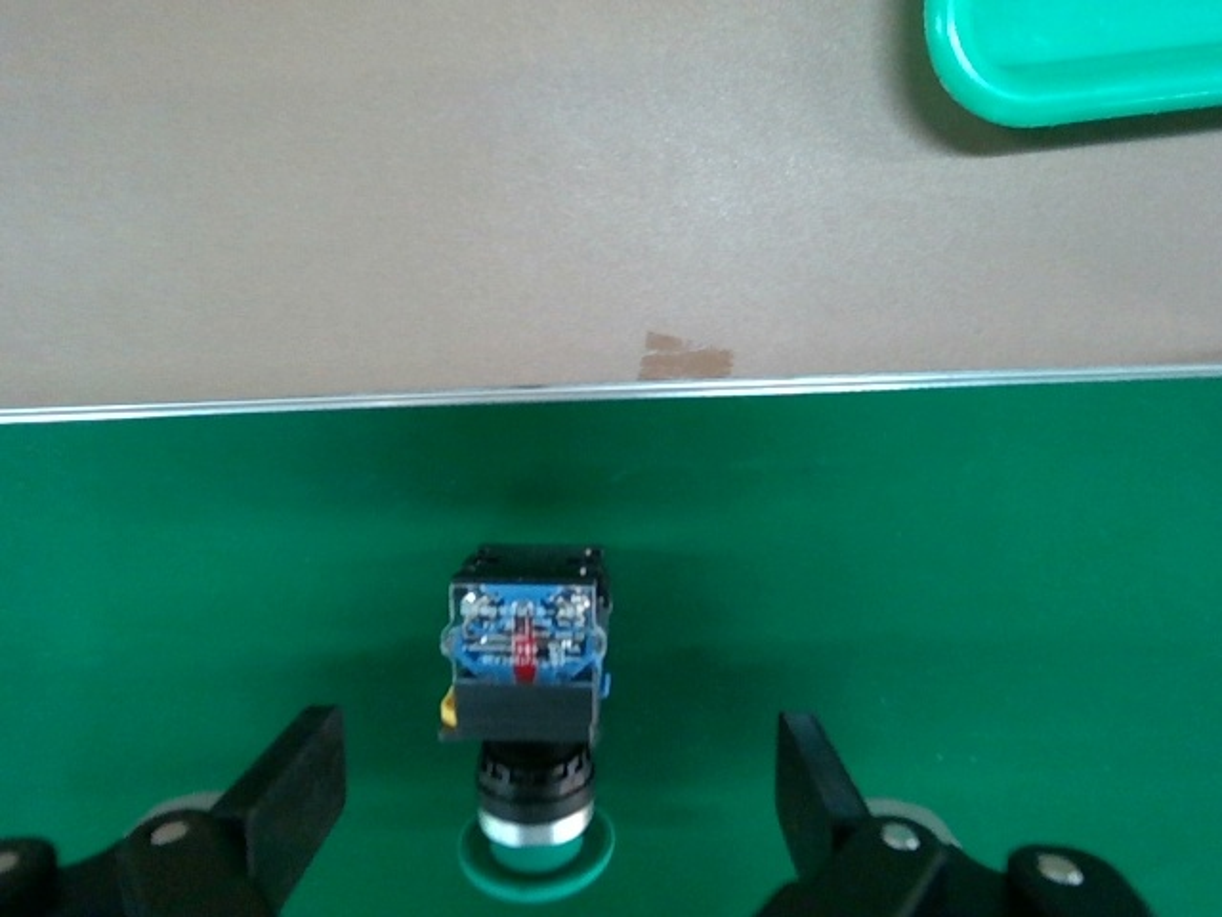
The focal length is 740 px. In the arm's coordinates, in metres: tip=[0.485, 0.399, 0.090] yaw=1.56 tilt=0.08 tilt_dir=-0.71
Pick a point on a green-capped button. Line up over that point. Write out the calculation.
Green-capped button: at (526, 669)
Spot straight below the gripper: (567, 730)
Offset right in the image ~ -0.006 m
Offset up in the image ~ 0.023 m
Image right, in the arm's axes = (cos(yaw), sin(yaw)) = (cos(1.56), sin(1.56)) = (0.011, 1.000)
Image up, in the arm's axes = (-sin(yaw), cos(yaw)) = (-1.000, 0.011)
Move = offset right * image right + offset up * image up = -0.006 * (0.011, 1.000) + 0.023 * (-1.000, 0.011) = (-0.023, -0.006) m
Target = tip + move = (0.485, 0.399) + (-0.023, -0.006) = (0.462, 0.393) m
Distance to move = sqrt((-0.023)**2 + (-0.006)**2) = 0.024 m
Lined up before the move (within 0.02 m)? 0.024 >= 0.02, so no
